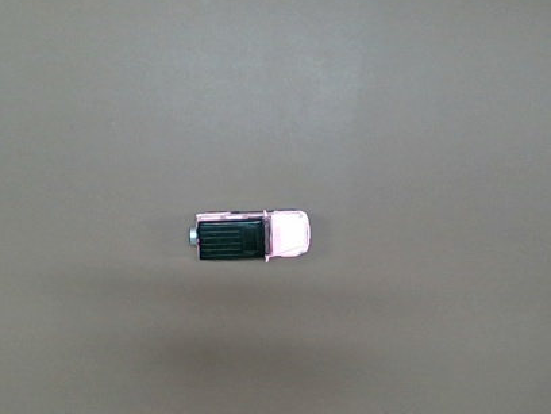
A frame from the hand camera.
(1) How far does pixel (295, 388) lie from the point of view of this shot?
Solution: Roughly 62.3 cm from the viewpoint.
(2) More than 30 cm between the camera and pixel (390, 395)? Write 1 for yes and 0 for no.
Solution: 1
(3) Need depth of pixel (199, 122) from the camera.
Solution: About 59.3 cm.
